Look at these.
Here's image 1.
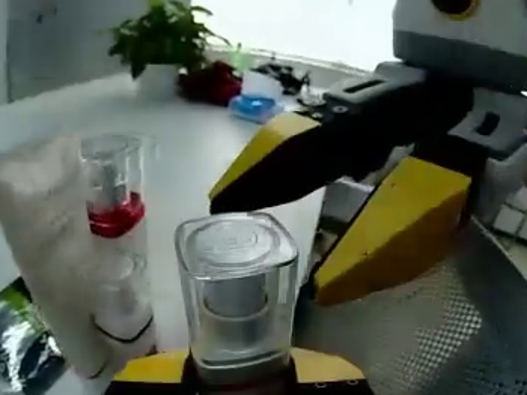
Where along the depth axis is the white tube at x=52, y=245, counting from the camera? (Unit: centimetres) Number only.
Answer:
11.6
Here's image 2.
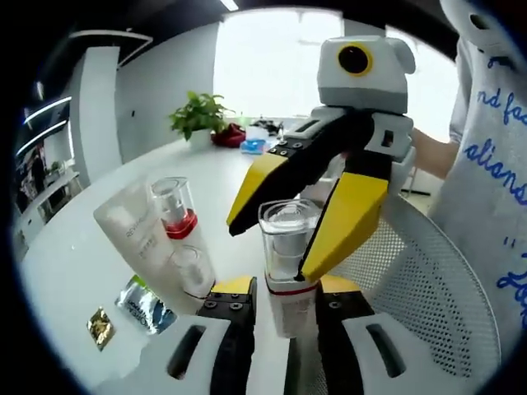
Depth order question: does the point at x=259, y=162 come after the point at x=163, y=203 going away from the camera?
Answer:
nope
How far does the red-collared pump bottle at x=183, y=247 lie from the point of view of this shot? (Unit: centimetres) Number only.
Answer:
13.2
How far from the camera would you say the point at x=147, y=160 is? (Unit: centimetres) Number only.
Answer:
81.4
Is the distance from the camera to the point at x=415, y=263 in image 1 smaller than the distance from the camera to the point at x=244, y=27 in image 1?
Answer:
yep
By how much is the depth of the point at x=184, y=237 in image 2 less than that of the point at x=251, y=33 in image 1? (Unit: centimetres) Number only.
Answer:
198.0
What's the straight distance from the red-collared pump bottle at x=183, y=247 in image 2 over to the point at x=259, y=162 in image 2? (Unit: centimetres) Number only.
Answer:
10.2
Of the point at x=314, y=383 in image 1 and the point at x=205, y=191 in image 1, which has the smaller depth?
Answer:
point at x=314, y=383 in image 1
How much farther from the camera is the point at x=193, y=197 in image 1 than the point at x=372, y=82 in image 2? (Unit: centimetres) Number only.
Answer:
35.9
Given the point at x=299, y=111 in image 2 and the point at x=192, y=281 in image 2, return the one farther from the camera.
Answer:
point at x=299, y=111 in image 2
